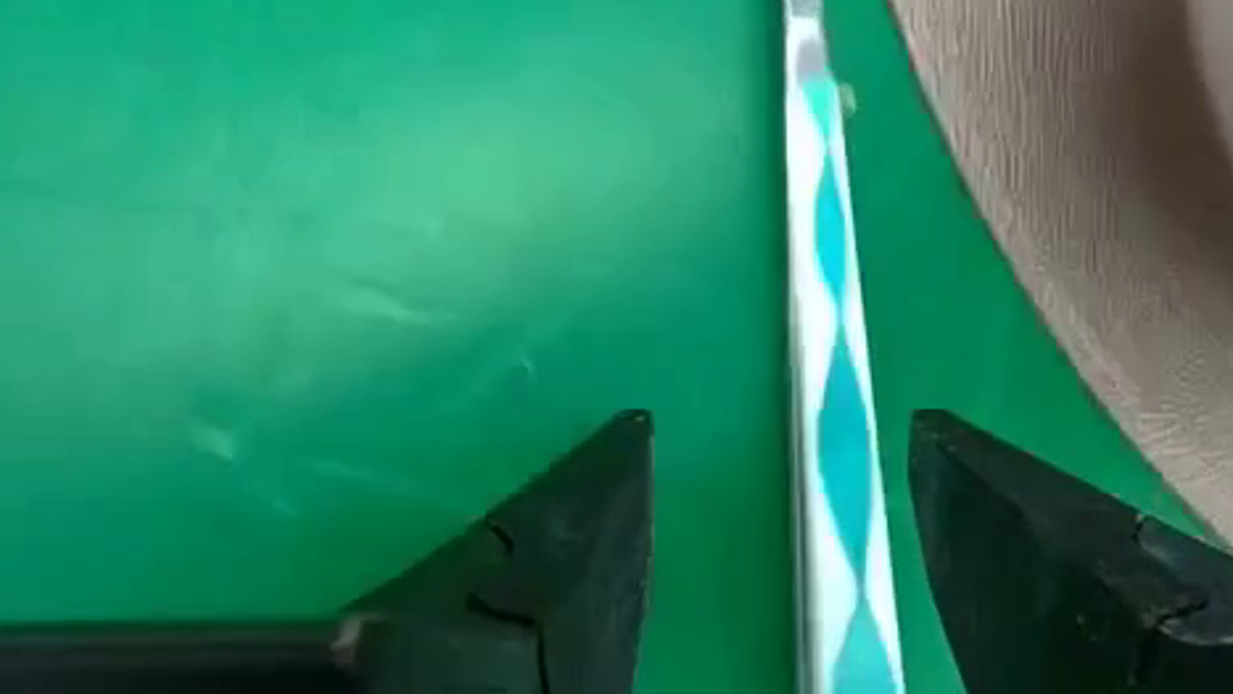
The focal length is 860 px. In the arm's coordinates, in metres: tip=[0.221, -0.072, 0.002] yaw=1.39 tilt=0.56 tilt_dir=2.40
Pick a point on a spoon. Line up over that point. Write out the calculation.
Spoon: pixel (825, 270)
Where the gripper would land: (750, 446)
Gap right in the picture ~ 0.011 m
Gap up in the picture ~ 0.025 m
Picture right, in the arm's axes = (cos(yaw), sin(yaw)) = (cos(1.39), sin(1.39)) = (0.180, 0.984)
Picture up, in the arm's axes = (-sin(yaw), cos(yaw)) = (-0.984, 0.180)
Move = gap right * picture right + gap up * picture up = 0.011 * (0.180, 0.984) + 0.025 * (-0.984, 0.180) = (-0.023, 0.015) m
Target = tip + move = (0.221, -0.072) + (-0.023, 0.015) = (0.198, -0.057) m
Length of the move = sqrt((-0.023)**2 + 0.015**2) = 0.027 m
Lined up before moving (within 0.02 m)? 0.027 >= 0.02, so no
